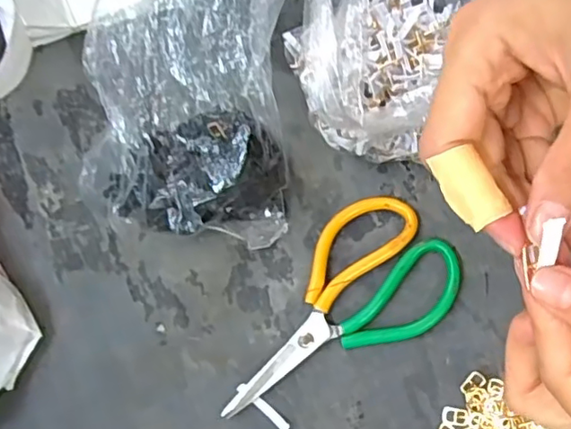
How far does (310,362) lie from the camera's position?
1.380 ft

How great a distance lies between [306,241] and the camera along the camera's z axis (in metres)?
0.454

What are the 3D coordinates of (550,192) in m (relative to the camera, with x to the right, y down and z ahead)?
(0.084, -0.008, 0.173)

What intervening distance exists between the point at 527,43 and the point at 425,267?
0.262 m

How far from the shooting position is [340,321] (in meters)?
0.426

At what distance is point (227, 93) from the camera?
40.8cm

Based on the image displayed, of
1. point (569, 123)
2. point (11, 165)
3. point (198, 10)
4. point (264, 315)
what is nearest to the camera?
point (569, 123)

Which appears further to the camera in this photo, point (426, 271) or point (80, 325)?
point (80, 325)

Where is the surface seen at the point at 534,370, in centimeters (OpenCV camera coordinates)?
(9.1, 5.7, 19.6)

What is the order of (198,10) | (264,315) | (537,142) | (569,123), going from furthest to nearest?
1. (264,315)
2. (198,10)
3. (537,142)
4. (569,123)

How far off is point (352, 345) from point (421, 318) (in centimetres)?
5.4

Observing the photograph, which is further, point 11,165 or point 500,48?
point 11,165

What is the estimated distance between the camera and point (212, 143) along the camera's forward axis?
0.414m

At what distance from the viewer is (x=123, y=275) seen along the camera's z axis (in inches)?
18.83

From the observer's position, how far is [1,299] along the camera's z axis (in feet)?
1.517

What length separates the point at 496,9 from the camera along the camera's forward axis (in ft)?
0.595

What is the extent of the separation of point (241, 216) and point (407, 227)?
0.120 metres

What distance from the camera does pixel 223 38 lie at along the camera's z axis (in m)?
0.403

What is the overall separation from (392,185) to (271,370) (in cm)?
16.5

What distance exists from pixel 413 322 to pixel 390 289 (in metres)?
0.030

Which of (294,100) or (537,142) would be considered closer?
(537,142)

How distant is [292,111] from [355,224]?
104mm

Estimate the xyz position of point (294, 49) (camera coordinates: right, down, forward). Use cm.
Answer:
(1.2, -13.0, 49.1)
